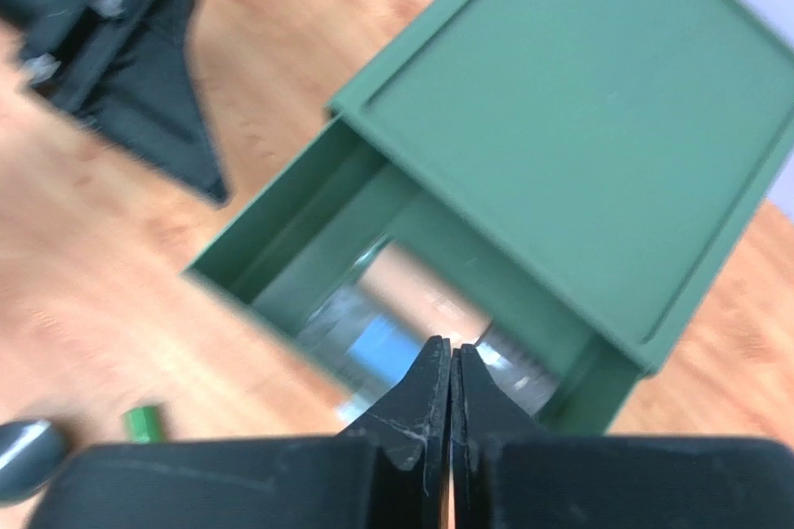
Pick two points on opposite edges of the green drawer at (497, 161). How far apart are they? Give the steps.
True span ≈ 18.8 cm
Endpoints: (356, 76), (707, 288)
Span in pixels = √((707 − 356)² + (288 − 76)²) = 410 px
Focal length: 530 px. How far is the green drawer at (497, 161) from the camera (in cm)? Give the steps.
Distance = focal length × true span ÷ span in pixels = 530 × 18.8 ÷ 410 = 24.3 cm
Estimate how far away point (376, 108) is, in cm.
23.0
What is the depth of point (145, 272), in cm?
39.5
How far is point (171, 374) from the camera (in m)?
0.39
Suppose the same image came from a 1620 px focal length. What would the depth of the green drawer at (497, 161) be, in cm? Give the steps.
Distance = focal length × true span ÷ span in pixels = 1620 × 18.8 ÷ 410 = 74.3 cm
